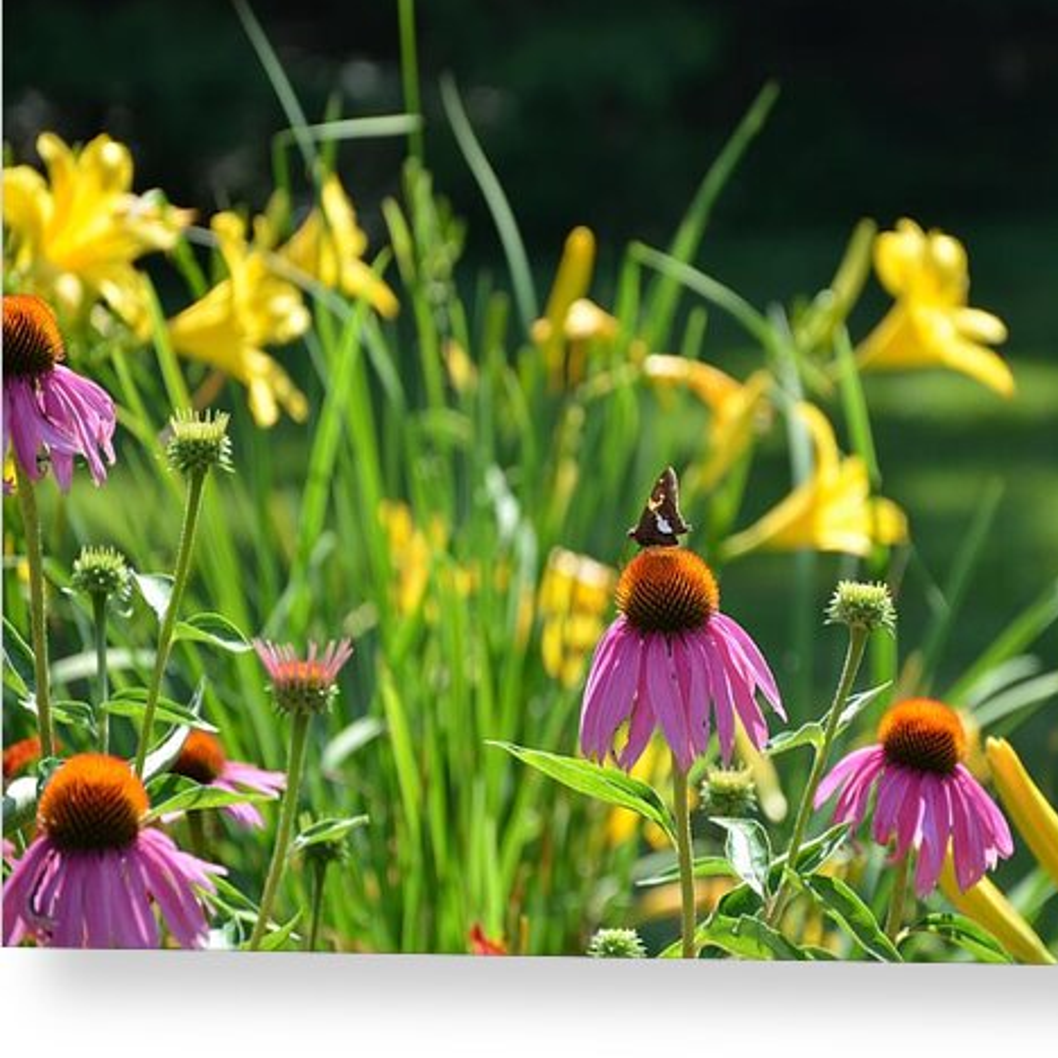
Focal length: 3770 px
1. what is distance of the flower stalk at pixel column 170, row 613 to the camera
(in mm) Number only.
1152
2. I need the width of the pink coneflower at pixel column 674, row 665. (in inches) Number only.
2.6
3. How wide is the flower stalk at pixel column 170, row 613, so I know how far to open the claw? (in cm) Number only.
0.4
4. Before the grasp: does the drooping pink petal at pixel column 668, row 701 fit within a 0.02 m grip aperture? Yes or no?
Yes.
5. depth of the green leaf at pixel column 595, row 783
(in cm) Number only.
112.0
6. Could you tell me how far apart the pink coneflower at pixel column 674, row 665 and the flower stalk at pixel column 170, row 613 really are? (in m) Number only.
0.157
